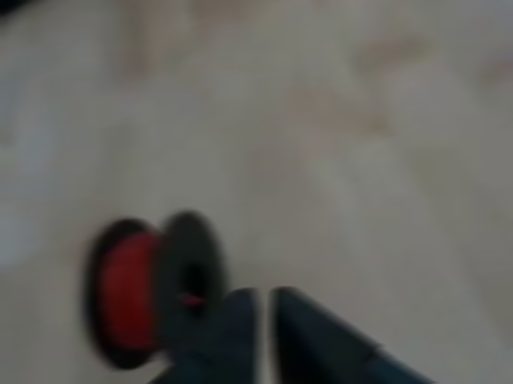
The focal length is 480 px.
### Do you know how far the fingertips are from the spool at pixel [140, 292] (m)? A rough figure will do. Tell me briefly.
Close to 0.09 metres.

